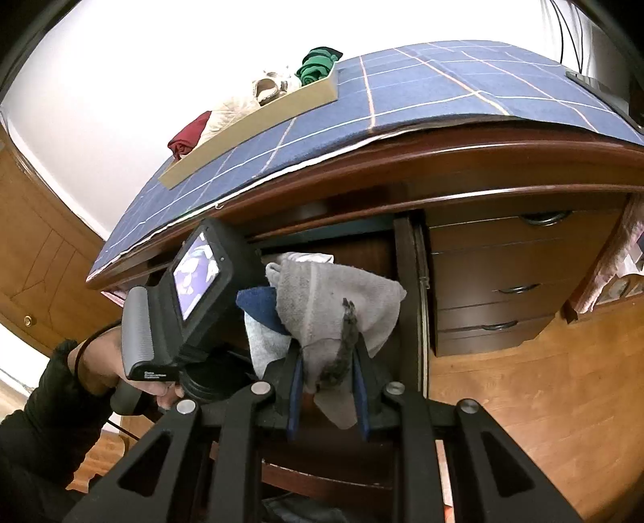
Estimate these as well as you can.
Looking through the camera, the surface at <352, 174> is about 147 millimetres away.
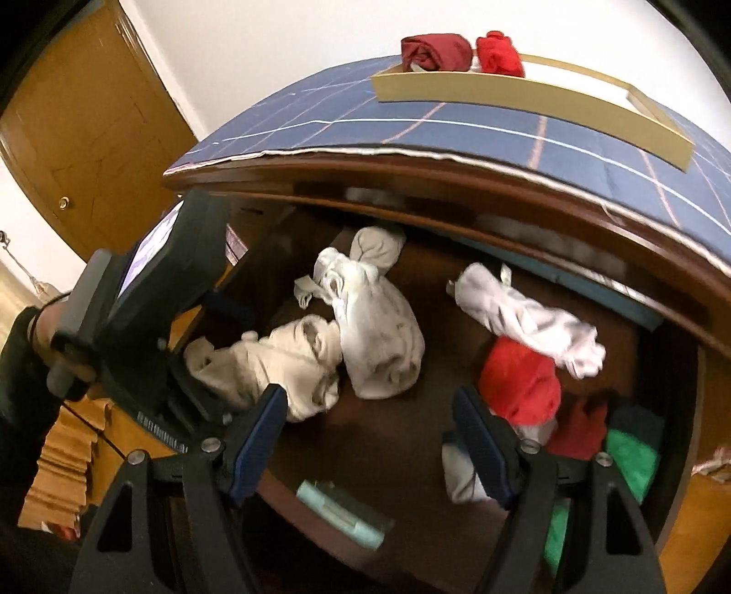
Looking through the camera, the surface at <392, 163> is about 164 millimetres away.
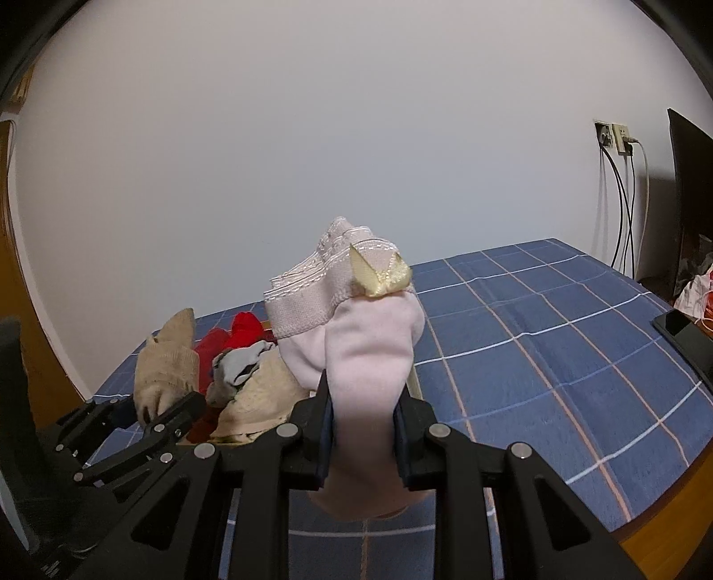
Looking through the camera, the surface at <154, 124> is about 373 millimetres away.
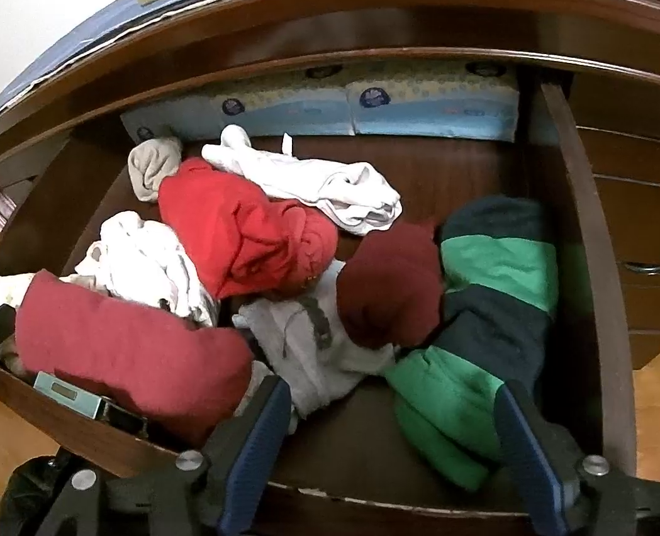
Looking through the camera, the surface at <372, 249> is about 188 millimetres away.
